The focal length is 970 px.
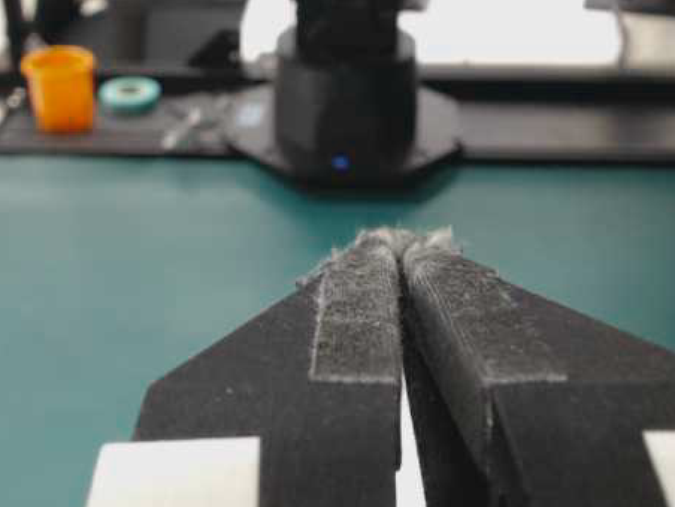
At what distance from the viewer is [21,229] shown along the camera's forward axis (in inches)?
28.46

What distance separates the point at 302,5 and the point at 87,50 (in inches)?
31.05

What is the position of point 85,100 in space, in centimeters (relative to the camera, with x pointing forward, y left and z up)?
(86.9, 22.7, 13.7)

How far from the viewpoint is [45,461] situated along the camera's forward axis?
52.4 cm

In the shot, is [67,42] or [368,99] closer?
[368,99]

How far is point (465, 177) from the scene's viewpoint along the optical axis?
821 millimetres

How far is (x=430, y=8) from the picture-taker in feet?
3.963

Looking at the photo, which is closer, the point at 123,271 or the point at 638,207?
the point at 123,271

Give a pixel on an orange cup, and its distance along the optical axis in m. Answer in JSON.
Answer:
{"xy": [60, 87], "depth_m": 0.851}

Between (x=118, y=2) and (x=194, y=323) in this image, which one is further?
(x=118, y=2)

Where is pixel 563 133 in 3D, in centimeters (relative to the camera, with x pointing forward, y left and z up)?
(89.5, -20.9, 11.0)

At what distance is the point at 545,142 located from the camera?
87.9cm

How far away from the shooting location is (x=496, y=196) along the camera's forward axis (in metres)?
0.795

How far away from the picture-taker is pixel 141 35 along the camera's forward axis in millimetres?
1478

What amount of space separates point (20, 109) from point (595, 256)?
1.754 ft

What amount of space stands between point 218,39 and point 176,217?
0.314m

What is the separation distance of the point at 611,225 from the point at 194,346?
0.348m

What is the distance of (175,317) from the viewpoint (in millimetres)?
638
